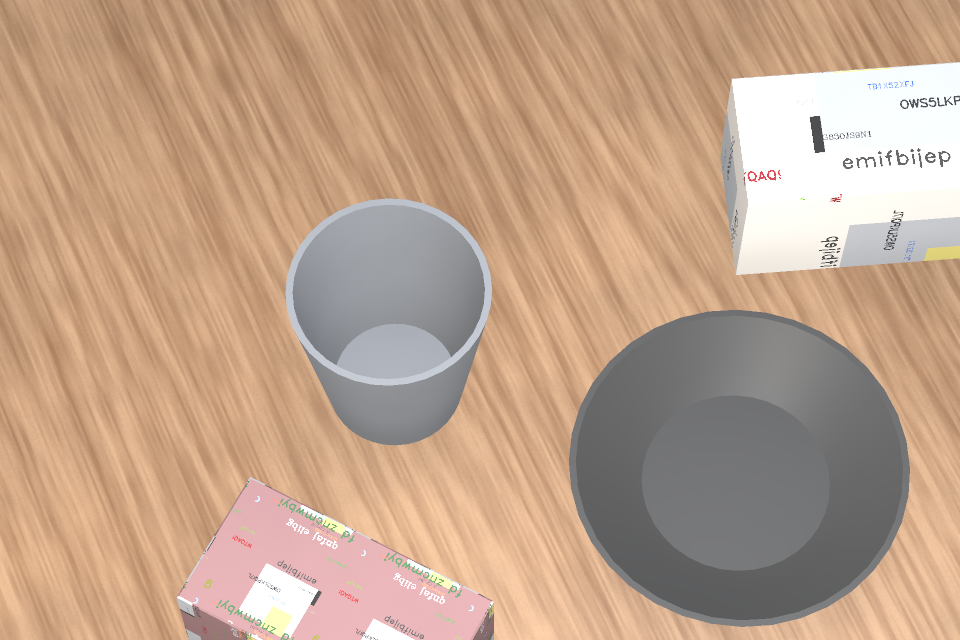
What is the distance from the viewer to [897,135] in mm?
1307

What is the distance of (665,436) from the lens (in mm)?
1324

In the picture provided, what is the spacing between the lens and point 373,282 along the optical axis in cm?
131.6

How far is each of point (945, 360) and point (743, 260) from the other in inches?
4.00

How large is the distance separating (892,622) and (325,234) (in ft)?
0.978

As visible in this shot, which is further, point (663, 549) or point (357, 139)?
point (357, 139)

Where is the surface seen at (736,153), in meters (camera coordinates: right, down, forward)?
(0.114, -0.074, 1.323)

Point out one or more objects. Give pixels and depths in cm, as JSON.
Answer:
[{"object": "cup", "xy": [390, 315], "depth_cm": 134.1}]

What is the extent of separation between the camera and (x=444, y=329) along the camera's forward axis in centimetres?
133.2

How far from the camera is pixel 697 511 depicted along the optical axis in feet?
4.295

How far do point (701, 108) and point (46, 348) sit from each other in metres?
0.325

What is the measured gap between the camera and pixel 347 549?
122.8 cm

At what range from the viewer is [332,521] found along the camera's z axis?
1233mm

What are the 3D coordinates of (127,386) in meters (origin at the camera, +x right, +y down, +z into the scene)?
(-0.159, 0.030, 1.339)

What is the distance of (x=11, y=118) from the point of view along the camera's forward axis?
139.6 centimetres

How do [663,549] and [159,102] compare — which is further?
[159,102]

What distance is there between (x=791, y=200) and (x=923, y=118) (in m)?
0.072

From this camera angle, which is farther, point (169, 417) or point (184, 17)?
point (184, 17)
